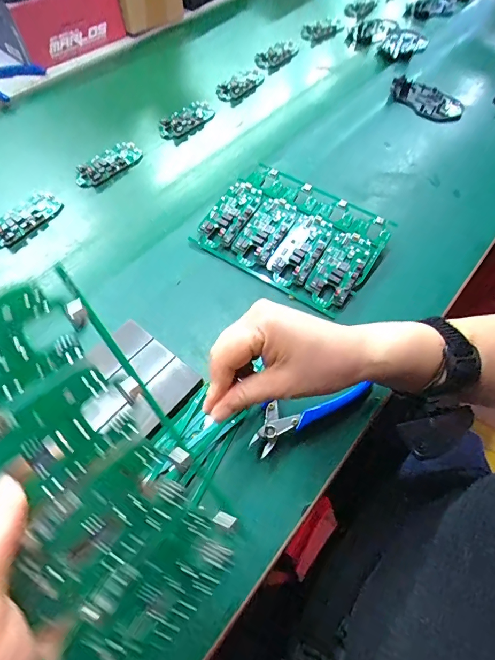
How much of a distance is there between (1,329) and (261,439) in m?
0.223

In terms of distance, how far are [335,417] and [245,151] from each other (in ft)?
1.265

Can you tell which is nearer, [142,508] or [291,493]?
[142,508]

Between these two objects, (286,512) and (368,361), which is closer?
(368,361)

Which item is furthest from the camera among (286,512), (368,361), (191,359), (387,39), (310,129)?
(387,39)

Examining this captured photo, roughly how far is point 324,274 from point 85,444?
309 millimetres

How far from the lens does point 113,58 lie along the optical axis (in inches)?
26.64

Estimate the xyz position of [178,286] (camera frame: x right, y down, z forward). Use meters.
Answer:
(-0.075, -0.047, 0.419)

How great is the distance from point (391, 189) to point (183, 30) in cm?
52.6

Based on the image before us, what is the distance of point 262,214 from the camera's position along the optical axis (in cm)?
46.0

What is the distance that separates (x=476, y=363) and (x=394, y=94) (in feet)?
1.680

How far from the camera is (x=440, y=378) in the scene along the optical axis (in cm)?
29.5

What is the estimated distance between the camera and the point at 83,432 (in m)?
0.194

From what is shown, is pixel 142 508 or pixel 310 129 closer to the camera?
pixel 142 508

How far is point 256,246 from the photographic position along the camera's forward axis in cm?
44.1

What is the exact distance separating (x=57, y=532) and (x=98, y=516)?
1.9 centimetres

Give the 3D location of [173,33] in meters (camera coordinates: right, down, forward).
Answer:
(-0.137, -0.550, 0.724)

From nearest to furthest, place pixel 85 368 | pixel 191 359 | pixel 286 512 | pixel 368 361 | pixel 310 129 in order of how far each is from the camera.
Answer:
pixel 85 368
pixel 368 361
pixel 286 512
pixel 191 359
pixel 310 129

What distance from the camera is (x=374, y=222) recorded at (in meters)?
0.454

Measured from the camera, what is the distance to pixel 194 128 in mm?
574

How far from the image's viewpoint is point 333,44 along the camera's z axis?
70.6 centimetres

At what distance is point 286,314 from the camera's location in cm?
25.5

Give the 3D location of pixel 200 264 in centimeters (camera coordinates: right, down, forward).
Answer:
(-5.3, -7.4, 43.8)
